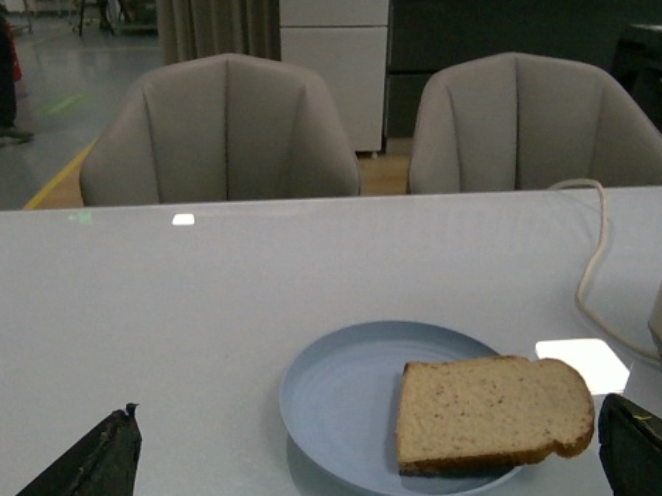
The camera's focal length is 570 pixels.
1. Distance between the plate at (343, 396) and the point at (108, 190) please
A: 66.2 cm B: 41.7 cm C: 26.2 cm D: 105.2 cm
A: 66.2 cm
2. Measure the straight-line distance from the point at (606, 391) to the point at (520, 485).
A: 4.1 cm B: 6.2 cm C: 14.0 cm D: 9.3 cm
C: 14.0 cm
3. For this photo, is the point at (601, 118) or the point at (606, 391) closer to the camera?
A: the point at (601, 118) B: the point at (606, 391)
B: the point at (606, 391)
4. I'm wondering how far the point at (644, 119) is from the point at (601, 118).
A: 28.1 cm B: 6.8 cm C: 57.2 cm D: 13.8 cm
B: 6.8 cm
